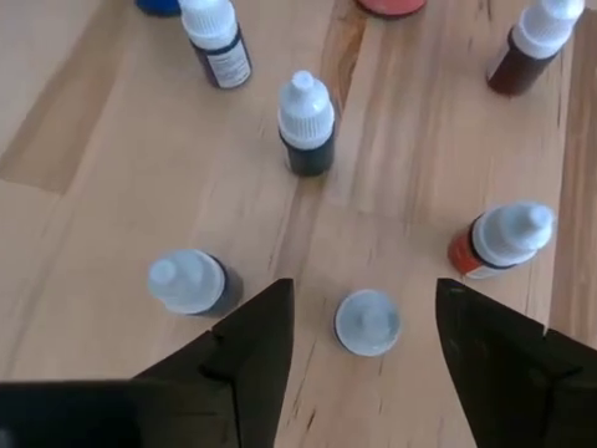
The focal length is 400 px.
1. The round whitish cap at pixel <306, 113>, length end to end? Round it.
1 inch.
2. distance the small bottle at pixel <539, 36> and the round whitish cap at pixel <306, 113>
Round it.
3 inches.
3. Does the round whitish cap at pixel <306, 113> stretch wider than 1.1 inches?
No.
